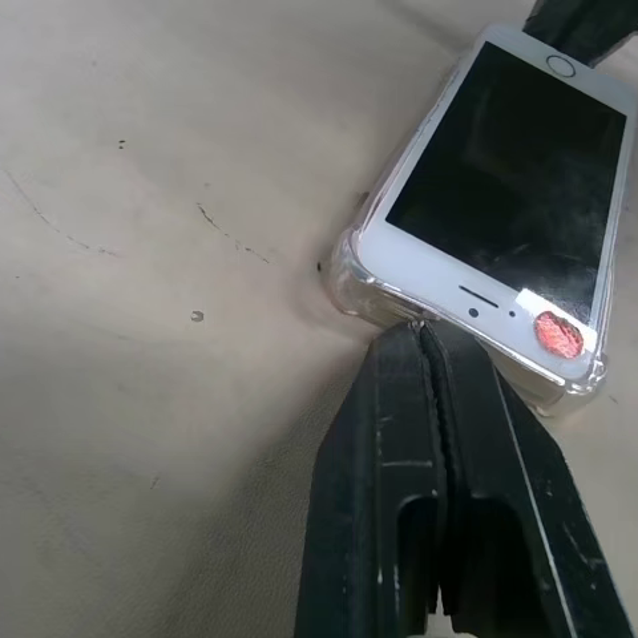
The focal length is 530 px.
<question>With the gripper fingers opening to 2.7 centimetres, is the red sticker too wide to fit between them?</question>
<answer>no</answer>
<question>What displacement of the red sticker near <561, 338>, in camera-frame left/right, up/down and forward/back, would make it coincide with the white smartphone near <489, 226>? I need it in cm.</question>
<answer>1.3 centimetres to the left / 2.5 centimetres up / 0.8 centimetres forward</answer>
